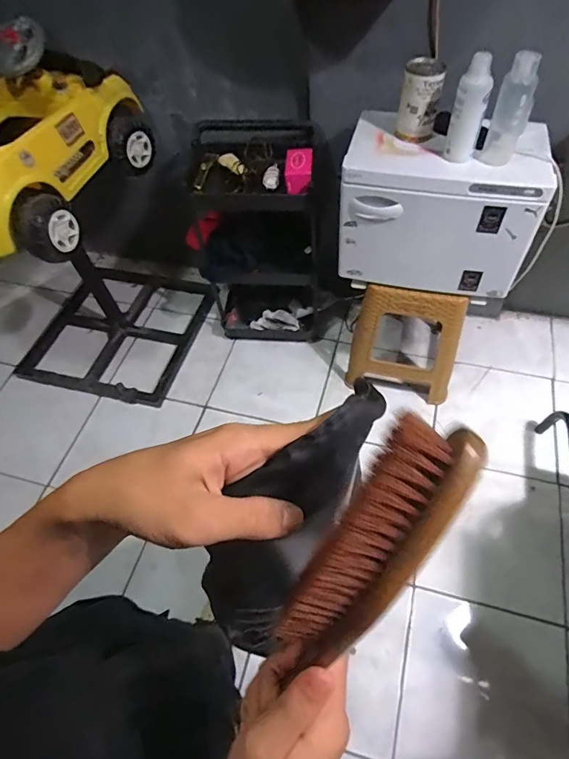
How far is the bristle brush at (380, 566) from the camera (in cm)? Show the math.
Opposite edges: (440, 435), (284, 687)
Actual size parallel to the image plane ≈ 13.7 cm
Apparent size = √((440 − 284)² + (687 − 435)²) = 296 px
Focal length ≈ 430 px
Distance from the camera = focal length × actual size ÷ apparent size = 430 × 13.7 ÷ 296 = 19.9 cm
